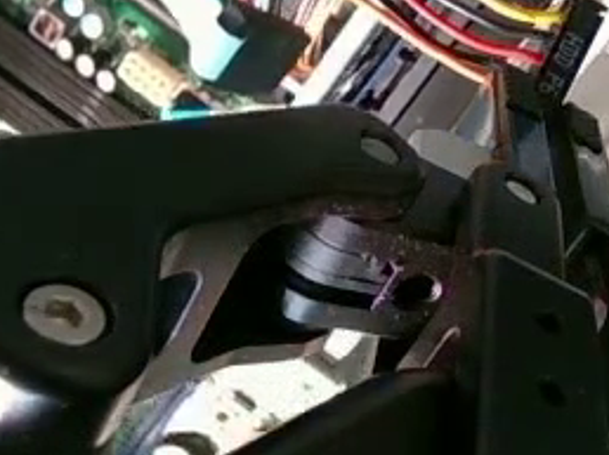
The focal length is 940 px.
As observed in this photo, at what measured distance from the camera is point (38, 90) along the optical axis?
37.9cm

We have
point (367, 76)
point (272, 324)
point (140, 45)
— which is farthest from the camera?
point (140, 45)

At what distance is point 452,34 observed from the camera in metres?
0.168

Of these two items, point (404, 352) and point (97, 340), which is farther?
point (404, 352)

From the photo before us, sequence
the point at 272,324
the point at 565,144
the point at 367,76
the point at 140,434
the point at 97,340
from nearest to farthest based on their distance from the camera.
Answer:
the point at 97,340, the point at 272,324, the point at 565,144, the point at 367,76, the point at 140,434

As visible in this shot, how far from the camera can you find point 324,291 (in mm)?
114

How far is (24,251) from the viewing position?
3.11 inches

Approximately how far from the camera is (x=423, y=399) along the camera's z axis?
0.277ft

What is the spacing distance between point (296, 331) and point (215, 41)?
0.184 feet

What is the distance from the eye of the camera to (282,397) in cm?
41.0

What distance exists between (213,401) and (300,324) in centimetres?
31.6

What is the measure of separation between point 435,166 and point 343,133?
0.72 inches

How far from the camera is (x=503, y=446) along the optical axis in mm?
73

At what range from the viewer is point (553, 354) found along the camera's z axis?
8.6cm

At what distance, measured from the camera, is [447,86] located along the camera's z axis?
0.191 meters

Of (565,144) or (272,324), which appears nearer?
(272,324)

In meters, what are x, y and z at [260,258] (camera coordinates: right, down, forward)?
(-0.005, 0.004, 0.113)

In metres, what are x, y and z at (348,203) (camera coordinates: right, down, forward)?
(0.005, -0.003, 0.106)

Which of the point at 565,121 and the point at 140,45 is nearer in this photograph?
the point at 565,121

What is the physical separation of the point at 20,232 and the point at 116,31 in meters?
0.296

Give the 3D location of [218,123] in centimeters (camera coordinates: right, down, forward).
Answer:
(-0.9, -1.1, 10.4)

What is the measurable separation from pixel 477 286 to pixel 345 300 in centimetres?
2.5
